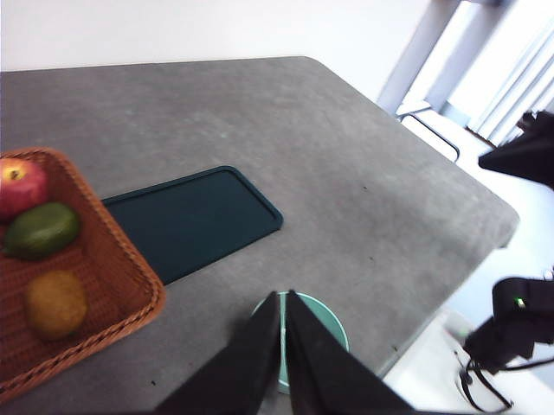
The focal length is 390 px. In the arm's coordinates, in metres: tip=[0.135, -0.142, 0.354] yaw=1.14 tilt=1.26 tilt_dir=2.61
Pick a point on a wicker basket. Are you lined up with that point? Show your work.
Wicker basket: at (125, 294)
Going straight down, the gripper lands: below the image
Error right in the image ≈ -0.102 m
Error up in the image ≈ 0.206 m
Image right, in the arm's axes = (cos(yaw), sin(yaw)) = (cos(1.14), sin(1.14)) = (0.418, 0.909)
Image up, in the arm's axes = (-sin(yaw), cos(yaw)) = (-0.909, 0.418)
Move = error right · image right + error up · image up = -0.102 · (0.418, 0.909) + 0.206 · (-0.909, 0.418) = (-0.230, -0.007) m
Target = tip + move = (0.135, -0.142) + (-0.230, -0.007) = (-0.095, -0.149) m
Length of the move = √((-0.230)² + (-0.007)²) = 0.230 m
Lined up (within 0.02 m)? 0.230 ≥ 0.02, so no
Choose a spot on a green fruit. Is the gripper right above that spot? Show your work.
Green fruit: at (43, 229)
Going straight down, the gripper lands: below the image
Error right in the image ≈ -0.203 m
Error up in the image ≈ 0.247 m
Image right, in the arm's axes = (cos(yaw), sin(yaw)) = (cos(1.14), sin(1.14)) = (0.418, 0.909)
Image up, in the arm's axes = (-sin(yaw), cos(yaw)) = (-0.909, 0.418)
Move = error right · image right + error up · image up = -0.203 · (0.418, 0.909) + 0.247 · (-0.909, 0.418) = (-0.309, -0.081) m
Target = tip + move = (0.135, -0.142) + (-0.309, -0.081) = (-0.174, -0.223) m
Length of the move = √((-0.309)² + (-0.081)²) = 0.319 m
Lined up (within 0.02 m)? 0.319 ≥ 0.02, so no
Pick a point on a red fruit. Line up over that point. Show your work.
Red fruit: at (23, 190)
Going straight down, the gripper lands: below the image
Error right in the image ≈ -0.238 m
Error up in the image ≈ 0.283 m
Image right, in the arm's axes = (cos(yaw), sin(yaw)) = (cos(1.14), sin(1.14)) = (0.418, 0.909)
Image up, in the arm's axes = (-sin(yaw), cos(yaw)) = (-0.909, 0.418)
Move = error right · image right + error up · image up = -0.238 · (0.418, 0.909) + 0.283 · (-0.909, 0.418) = (-0.357, -0.098) m
Target = tip + move = (0.135, -0.142) + (-0.357, -0.098) = (-0.222, -0.240) m
Length of the move = √((-0.357)² + (-0.098)²) = 0.370 m
Lined up before the move (within 0.02 m)? 0.370 ≥ 0.02, so no
